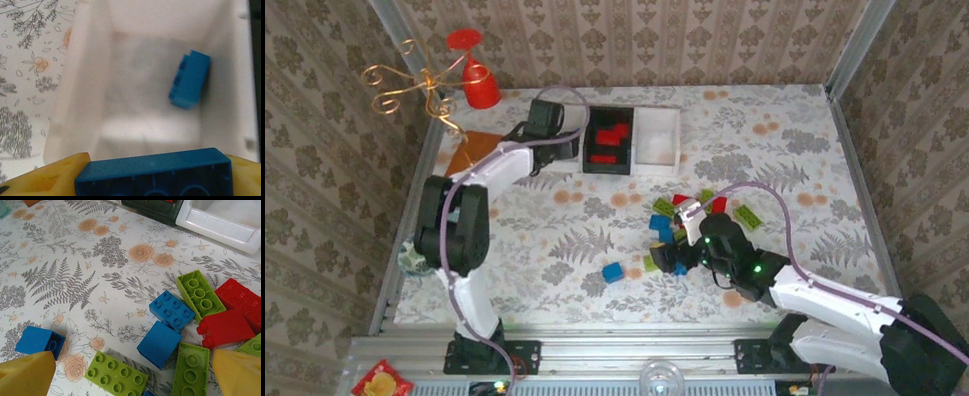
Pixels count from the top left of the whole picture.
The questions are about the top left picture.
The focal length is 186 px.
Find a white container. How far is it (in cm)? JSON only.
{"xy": [89, 77], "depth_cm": 14.5}
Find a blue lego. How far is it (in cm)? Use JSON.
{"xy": [156, 180], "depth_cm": 6.7}
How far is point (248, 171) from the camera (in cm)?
6.8
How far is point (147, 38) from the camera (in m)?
0.206
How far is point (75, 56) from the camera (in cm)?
12.1
